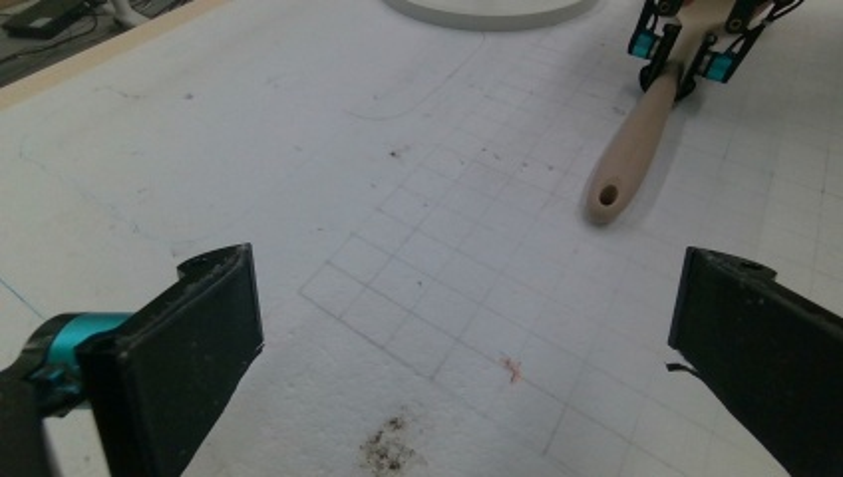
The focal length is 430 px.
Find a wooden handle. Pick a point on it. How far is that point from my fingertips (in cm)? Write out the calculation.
Where the fingertips would meet: at (458, 267), depth ≈ 11.4 cm
Wooden handle: at (621, 167), depth ≈ 21.8 cm
Ahead = object depth - fingertip depth = 21.8 - 11.4 = 10.4 cm
Right of the fingertips ≈ 9.1 cm
Down from the fingertips ≈ -4.3 cm
Straight-line distance = √(ahead² + right² + down²) = √(10.4² + 9.1² + (-4.3)²) = 14.5 cm
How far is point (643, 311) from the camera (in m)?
0.19
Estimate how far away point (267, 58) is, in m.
0.32
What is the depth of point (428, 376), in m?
0.17
